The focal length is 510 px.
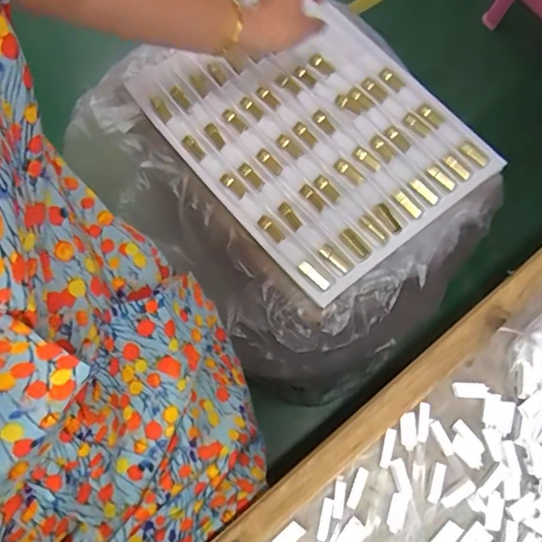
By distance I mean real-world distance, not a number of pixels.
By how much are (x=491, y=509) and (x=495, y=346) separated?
4.39 inches

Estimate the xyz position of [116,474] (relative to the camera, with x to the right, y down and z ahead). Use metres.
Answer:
(-0.120, 0.158, 0.394)

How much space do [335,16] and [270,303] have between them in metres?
0.441

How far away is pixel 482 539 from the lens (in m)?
0.327

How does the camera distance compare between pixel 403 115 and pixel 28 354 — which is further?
pixel 403 115

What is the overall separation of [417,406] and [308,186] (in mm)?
347

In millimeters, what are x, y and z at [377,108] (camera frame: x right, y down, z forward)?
(145, -220, 686)

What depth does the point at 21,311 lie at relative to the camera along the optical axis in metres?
0.251

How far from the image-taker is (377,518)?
1.077 ft

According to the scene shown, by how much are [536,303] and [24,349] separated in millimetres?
363

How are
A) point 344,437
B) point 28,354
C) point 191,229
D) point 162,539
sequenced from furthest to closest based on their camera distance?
1. point 191,229
2. point 162,539
3. point 344,437
4. point 28,354

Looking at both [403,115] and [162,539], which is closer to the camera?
[162,539]

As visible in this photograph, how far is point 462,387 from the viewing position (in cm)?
36.4

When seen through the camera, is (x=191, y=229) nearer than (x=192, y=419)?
No

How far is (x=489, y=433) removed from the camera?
1.156 ft

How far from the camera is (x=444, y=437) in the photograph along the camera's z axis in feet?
1.146

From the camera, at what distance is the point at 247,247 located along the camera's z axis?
2.053 feet

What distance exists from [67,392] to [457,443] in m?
0.257

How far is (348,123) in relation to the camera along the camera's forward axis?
671 mm

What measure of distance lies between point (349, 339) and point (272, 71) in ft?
1.271

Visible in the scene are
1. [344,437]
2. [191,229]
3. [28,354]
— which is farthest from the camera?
[191,229]

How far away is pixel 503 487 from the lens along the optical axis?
0.338 m

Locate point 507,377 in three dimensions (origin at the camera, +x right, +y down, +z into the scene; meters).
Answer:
(0.172, 0.077, 0.369)
